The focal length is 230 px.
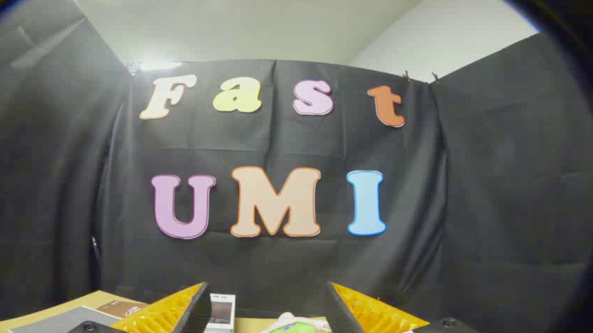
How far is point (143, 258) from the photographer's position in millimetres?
804

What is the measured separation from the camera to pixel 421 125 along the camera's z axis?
1145mm

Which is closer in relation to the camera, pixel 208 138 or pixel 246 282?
pixel 246 282

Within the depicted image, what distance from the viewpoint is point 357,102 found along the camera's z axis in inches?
45.57

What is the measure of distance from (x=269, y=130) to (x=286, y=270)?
2.338 ft

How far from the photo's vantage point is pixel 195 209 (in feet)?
2.982

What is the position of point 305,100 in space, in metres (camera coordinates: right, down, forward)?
(0.051, -0.383, 1.128)

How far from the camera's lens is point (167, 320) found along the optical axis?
7.3cm

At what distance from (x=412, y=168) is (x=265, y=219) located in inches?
29.77

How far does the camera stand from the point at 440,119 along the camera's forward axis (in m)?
1.153

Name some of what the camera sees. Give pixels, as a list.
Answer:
- grey flat sheet (53,329)

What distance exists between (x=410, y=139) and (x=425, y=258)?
68.1cm

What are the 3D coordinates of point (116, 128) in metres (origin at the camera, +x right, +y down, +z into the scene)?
(-0.961, -0.286, 0.967)

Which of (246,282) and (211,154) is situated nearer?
(246,282)

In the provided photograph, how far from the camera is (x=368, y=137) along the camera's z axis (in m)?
1.092

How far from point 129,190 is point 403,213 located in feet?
4.243

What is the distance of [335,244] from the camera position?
904 mm
